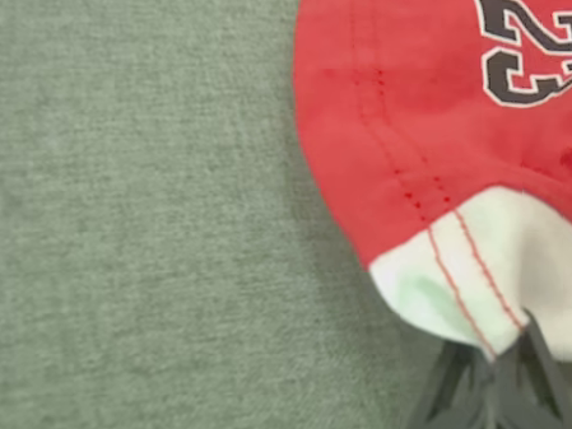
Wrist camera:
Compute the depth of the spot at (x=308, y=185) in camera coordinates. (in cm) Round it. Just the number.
13

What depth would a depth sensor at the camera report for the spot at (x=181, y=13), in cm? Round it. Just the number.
17

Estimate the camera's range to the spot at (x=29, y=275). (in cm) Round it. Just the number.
12

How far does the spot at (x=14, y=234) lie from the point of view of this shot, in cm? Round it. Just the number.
12

